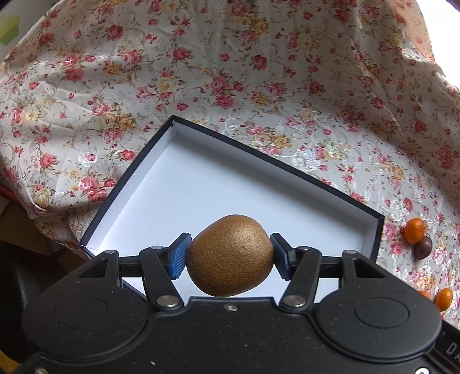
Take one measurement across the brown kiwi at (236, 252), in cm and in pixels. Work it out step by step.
Real size: about 5.1 cm
Edge pixels: (193, 281), (266, 233)
Size in pixels = sqrt((266 - 193)^2 + (281 - 233)^2) = 87 px
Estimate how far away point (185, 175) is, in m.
0.278
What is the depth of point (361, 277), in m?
0.076
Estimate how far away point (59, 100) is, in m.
0.208
